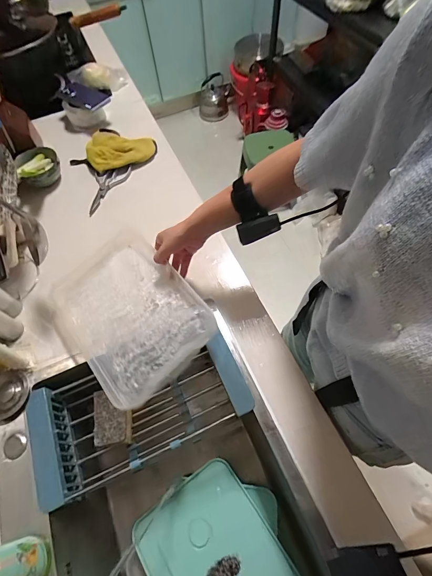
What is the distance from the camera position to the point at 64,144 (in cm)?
99.4

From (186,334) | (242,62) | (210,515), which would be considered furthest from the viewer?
(242,62)

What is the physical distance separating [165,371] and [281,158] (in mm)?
383

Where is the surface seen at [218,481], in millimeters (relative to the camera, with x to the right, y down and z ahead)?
(6, 380, 610)

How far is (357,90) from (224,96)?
7.859 feet

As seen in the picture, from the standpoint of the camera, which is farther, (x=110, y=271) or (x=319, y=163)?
(x=110, y=271)

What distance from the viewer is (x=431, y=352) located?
0.221 meters

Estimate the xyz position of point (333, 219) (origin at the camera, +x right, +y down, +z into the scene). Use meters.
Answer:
(0.616, -0.357, 1.625)

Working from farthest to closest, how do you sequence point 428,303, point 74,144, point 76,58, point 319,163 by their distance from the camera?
point 76,58 > point 74,144 > point 319,163 > point 428,303

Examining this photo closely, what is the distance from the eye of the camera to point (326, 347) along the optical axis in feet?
1.421

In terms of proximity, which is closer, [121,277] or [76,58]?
[121,277]

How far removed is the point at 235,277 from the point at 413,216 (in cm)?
58.3

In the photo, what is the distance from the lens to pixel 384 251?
243mm

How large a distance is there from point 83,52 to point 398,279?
154.4cm

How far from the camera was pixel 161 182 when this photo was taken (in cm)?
93.6

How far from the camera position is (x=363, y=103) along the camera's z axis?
0.282 m

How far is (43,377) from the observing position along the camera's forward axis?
579 mm

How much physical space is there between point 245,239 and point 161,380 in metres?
0.269

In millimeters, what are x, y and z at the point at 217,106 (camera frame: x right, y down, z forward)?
(10, -1342, 2298)

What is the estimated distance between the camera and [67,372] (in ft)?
1.918

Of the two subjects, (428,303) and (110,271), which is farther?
(110,271)

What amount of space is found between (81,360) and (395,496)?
45.39 inches

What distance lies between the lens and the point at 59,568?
18.33 inches
